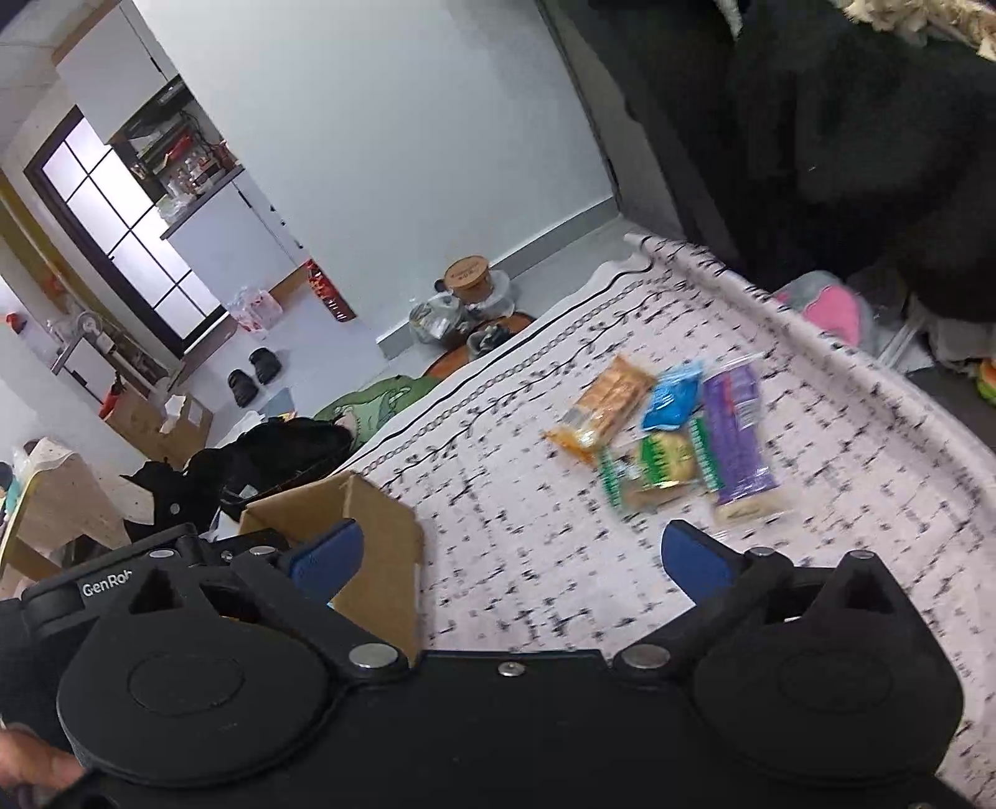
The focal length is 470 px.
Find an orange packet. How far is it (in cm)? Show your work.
Pixel: (617, 391)
Edges: (583, 393), (624, 424)
Apparent span = sqrt((624 - 583)^2 + (424 - 393)^2) = 51 px
Physical span: about 4.2 cm
Depth = focal length * physical span / apparent span = 470 * 4.2 / 51 = 38.7 cm
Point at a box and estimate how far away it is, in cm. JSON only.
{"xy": [378, 599], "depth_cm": 30.3}
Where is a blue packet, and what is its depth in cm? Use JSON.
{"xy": [676, 394], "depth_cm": 33.7}
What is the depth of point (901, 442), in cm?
23.2
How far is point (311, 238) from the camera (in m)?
1.166
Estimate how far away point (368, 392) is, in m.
1.396
